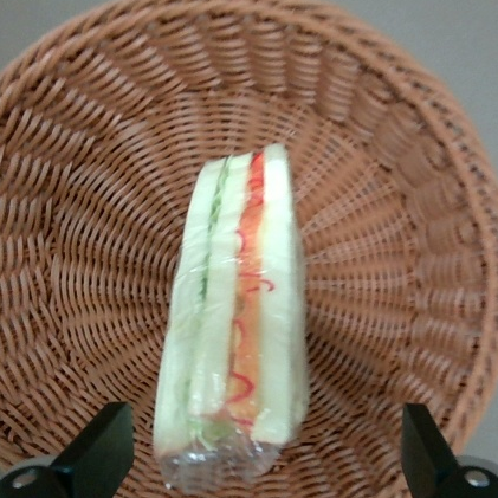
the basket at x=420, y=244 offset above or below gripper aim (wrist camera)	up 5 centimeters
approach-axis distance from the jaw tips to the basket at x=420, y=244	10 centimeters
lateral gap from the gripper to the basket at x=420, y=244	right 8 centimeters
